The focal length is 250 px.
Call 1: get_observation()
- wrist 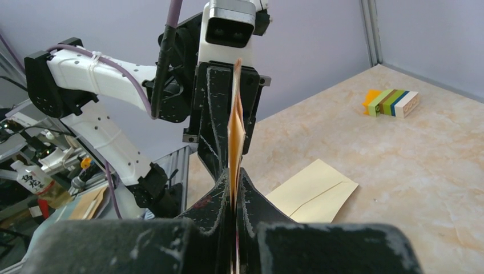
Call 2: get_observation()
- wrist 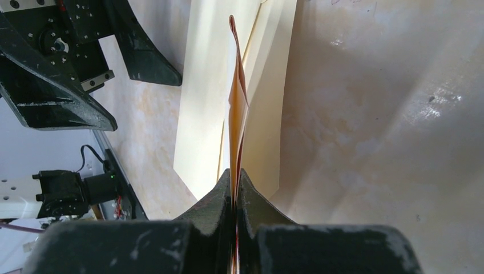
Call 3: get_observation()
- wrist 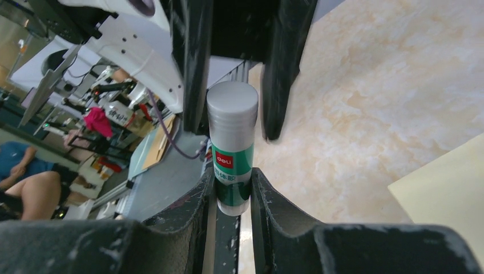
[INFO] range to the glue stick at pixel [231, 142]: 3.8 in
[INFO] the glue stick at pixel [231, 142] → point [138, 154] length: 38.4 in
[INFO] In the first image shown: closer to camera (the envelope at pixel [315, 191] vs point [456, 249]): point [456, 249]
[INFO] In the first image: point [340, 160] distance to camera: 21.7 in
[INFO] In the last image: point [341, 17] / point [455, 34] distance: 10.3 in
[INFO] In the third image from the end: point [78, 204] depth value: 35.0 in
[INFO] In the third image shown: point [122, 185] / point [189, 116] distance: 35.6 in
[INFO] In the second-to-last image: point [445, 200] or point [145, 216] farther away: point [145, 216]
